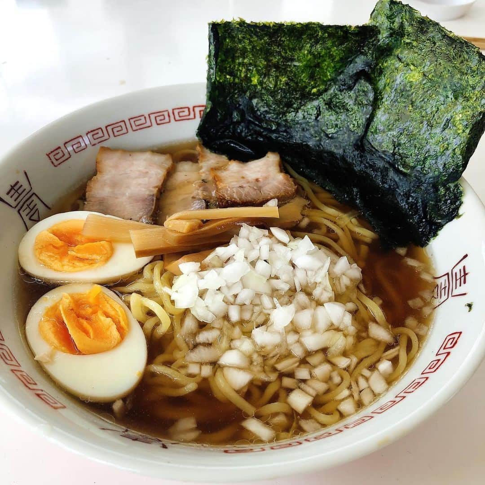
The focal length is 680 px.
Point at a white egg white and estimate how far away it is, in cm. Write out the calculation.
Location: (93, 275)
Endpoints: (18, 246), (143, 266)
Size in pixels = √((143 - 18)² + (266 - 246)²) = 127 px
Actual size ≈ 5.2 cm
Distance from the camera = focal length · actual size / size in pixels = 680 · 5.2 / 127 = 27.8 cm
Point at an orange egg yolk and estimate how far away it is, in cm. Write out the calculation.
Location: (84, 322)
Endpoints: (38, 327), (127, 319)
Size in pixels = √((127 - 38)² + (327 - 319)²) = 89 px
Actual size ≈ 3.4 cm
Distance from the camera = focal length · actual size / size in pixels = 680 · 3.4 / 89 = 26.0 cm
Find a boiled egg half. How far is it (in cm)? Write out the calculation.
Location: (74, 252)
Endpoints: (20, 242), (147, 262)
Size in pixels = √((147 - 20)² + (262 - 242)²) = 129 px
Actual size ≈ 5.3 cm
Distance from the camera = focal length · actual size / size in pixels = 680 · 5.3 / 129 = 27.9 cm
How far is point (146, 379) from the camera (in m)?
0.263
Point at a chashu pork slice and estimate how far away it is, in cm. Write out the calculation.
Location: (127, 183)
Endpoints: (84, 205), (171, 165)
Size in pixels = √((171 - 84)² + (205 - 165)²) = 96 px
Actual size ≈ 4.4 cm
Distance from the camera = focal length · actual size / size in pixels = 680 · 4.4 / 96 = 31.2 cm
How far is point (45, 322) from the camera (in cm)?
25.9
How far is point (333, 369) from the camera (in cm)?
26.7
